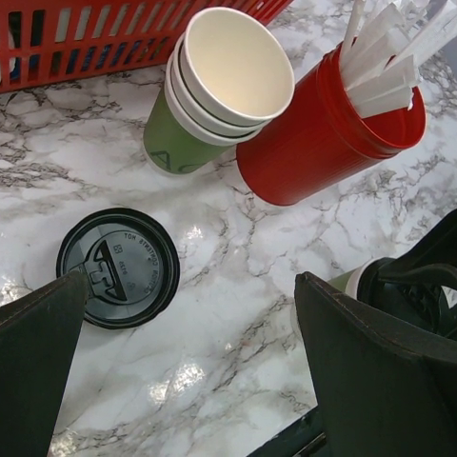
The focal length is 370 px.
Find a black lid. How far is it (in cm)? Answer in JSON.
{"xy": [125, 252], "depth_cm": 29.7}
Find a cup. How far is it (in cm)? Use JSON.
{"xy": [235, 67], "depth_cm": 26.3}
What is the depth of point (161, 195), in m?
0.365
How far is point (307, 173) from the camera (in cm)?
35.9
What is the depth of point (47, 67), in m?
0.302
